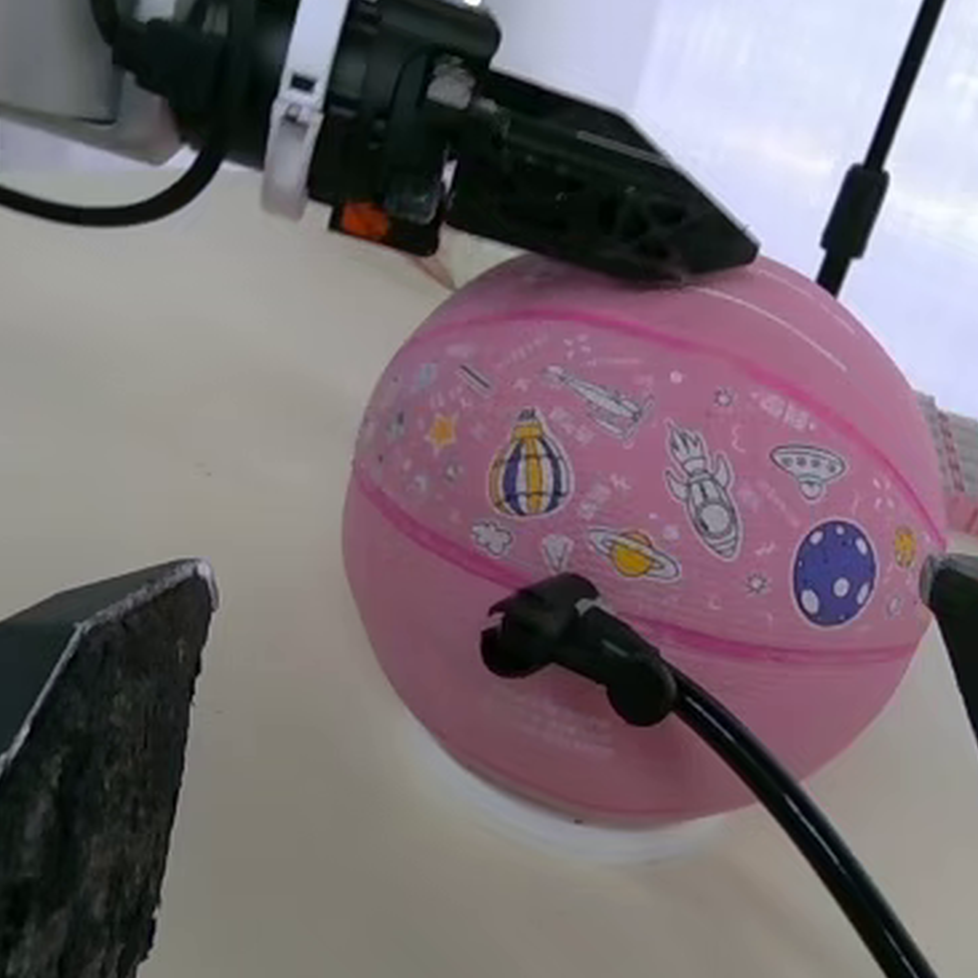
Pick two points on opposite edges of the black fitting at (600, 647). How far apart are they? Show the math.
Actual size: about 3.8 cm
Endpoints: (494, 609), (672, 674)
Apparent size = sqrt((672 - 494)^2 + (674 - 609)^2) = 189 px
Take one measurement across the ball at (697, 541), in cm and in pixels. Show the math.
Actual size: about 15.8 cm
Endpoints: (343, 541), (941, 541)
Apparent size = 941 - 343 = 598 px
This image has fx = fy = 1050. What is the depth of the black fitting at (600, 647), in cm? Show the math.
Distance = focal length * actual size / apparent size = 1050 * 3.8 / 189 = 21.1 cm
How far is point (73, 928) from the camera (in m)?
0.069
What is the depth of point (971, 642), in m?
0.093
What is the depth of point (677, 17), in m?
0.868
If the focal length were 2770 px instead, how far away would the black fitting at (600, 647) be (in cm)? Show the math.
Distance = focal length * actual size / apparent size = 2770 * 3.8 / 189 = 55.7 cm
